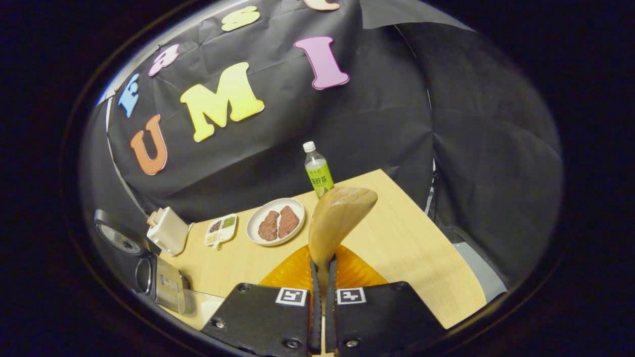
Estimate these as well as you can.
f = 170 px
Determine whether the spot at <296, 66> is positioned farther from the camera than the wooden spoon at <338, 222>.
yep
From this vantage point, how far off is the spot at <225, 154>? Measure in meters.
I'd say 0.612 m.
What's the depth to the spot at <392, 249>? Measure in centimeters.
Maybe 28.5 cm.
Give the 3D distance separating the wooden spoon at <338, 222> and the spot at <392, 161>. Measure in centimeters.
It comes to 73.8 cm.
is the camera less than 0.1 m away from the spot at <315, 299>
yep
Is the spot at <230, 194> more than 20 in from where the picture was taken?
yep
